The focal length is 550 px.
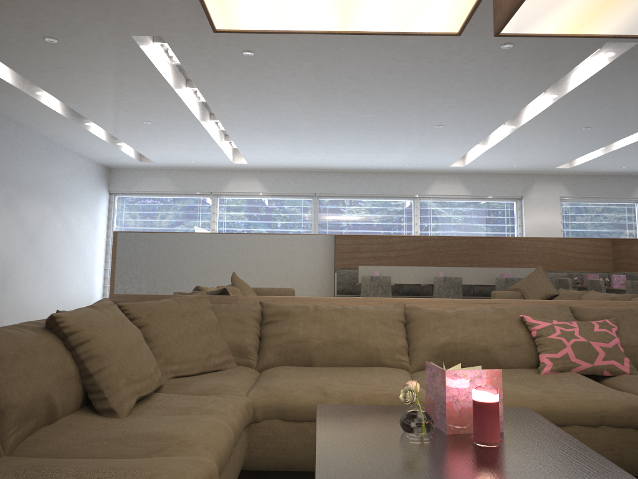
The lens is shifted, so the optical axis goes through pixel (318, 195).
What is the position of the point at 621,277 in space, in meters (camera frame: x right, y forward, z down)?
(1.56, 2.84, 0.42)

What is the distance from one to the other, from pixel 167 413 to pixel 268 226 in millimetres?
7859

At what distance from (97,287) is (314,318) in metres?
7.51

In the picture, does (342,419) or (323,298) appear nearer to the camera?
(342,419)

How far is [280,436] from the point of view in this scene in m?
1.92

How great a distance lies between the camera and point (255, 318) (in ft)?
8.37

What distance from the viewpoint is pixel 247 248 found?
2.86 metres

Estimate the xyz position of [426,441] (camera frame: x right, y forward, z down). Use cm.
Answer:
(26, 134, 60)

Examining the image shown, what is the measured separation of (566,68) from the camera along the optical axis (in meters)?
4.57

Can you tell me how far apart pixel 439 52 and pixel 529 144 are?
140 inches

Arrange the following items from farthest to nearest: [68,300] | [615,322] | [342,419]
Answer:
[68,300], [615,322], [342,419]

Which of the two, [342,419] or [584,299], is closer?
[342,419]

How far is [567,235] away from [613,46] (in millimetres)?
5777

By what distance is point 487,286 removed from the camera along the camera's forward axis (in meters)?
2.83

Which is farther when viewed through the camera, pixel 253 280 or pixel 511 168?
pixel 511 168

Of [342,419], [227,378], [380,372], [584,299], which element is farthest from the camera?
[584,299]

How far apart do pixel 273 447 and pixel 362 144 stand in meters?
5.76

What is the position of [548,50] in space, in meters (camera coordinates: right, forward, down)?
(1.74, 4.19, -1.11)

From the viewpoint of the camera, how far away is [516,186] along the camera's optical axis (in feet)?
30.9

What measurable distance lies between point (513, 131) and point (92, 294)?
6.78 meters

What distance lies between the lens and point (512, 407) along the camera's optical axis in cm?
170

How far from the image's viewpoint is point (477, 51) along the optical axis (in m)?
4.23

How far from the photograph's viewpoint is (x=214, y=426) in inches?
60.4
